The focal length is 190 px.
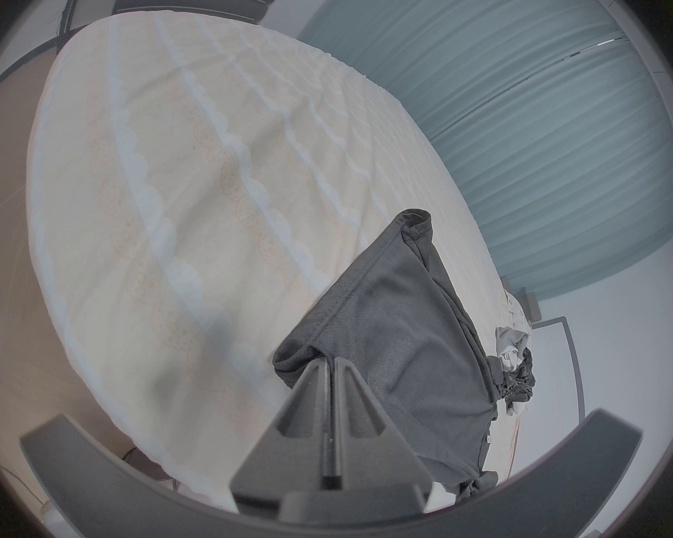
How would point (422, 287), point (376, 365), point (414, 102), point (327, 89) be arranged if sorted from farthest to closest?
point (414, 102)
point (327, 89)
point (422, 287)
point (376, 365)

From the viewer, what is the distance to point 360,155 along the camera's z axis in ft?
0.807

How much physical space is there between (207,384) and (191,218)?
92mm

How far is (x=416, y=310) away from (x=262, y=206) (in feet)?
0.624

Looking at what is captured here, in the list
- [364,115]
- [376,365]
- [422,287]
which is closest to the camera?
[376,365]

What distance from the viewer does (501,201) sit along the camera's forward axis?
115.2cm

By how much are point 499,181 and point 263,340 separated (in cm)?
173.5

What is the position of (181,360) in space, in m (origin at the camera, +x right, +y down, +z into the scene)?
(-0.076, 0.046, 0.073)

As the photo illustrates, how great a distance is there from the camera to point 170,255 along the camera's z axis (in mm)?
82

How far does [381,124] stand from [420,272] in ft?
1.305

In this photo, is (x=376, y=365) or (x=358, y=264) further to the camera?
(x=358, y=264)

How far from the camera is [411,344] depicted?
18.4 cm

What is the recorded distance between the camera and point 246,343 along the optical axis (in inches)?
3.86

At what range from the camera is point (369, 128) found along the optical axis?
321 millimetres

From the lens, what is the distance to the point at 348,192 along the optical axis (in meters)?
0.200

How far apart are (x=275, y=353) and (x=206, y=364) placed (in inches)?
1.53

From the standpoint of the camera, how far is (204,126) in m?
0.110

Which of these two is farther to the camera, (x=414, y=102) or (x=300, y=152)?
(x=414, y=102)

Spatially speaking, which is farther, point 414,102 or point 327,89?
point 414,102

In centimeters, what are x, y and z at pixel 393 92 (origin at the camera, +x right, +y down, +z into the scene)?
(46.1, -137.3, 113.2)

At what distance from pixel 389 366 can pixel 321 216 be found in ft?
0.472

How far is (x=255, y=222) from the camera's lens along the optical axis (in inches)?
4.88

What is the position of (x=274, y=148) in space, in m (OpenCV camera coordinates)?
(-0.056, -0.109, 0.151)
